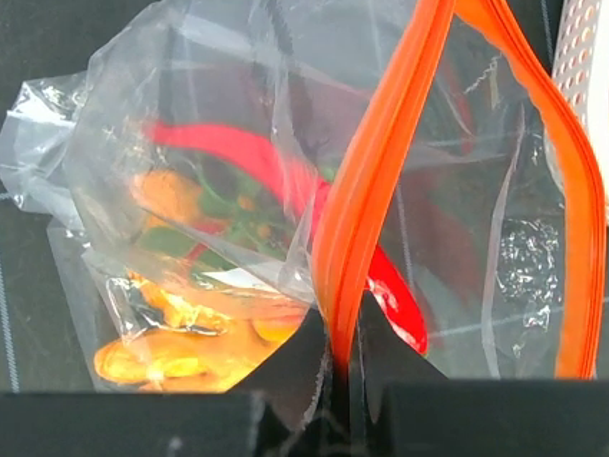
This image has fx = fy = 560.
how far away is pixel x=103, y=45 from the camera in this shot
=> 0.296 meters
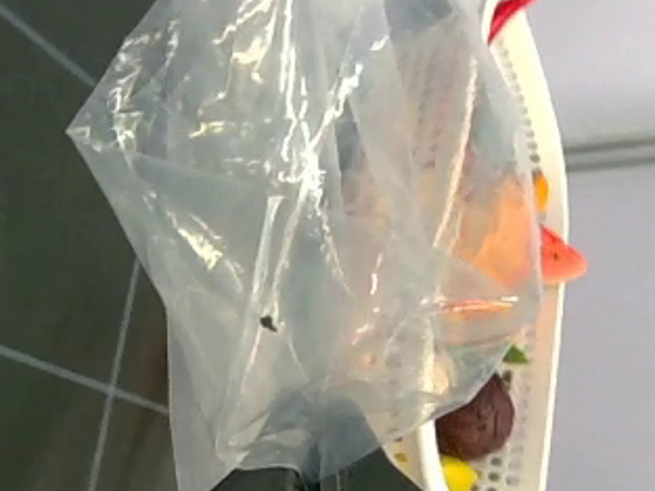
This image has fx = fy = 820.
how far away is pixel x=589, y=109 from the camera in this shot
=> 0.868 meters
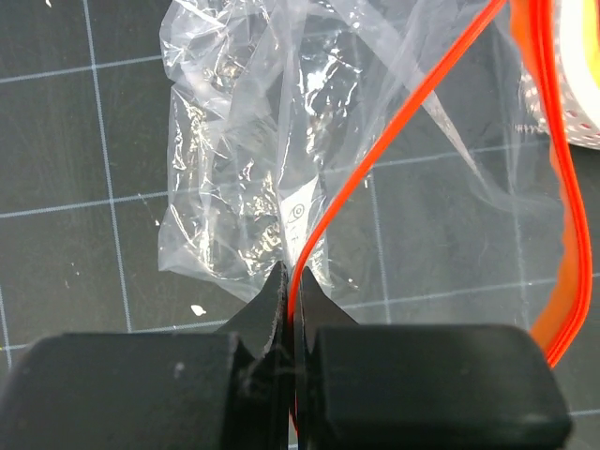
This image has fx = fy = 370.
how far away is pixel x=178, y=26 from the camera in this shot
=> 0.288 meters
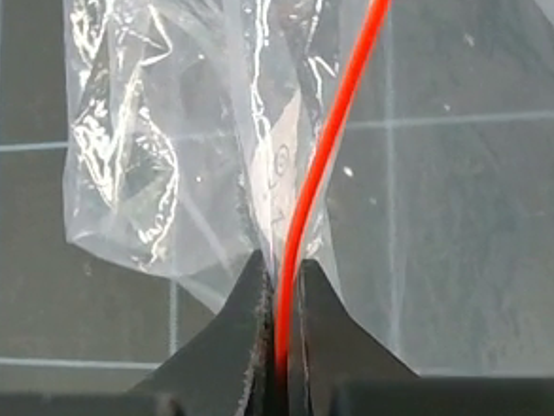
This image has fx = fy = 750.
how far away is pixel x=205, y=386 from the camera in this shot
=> 0.085 meters
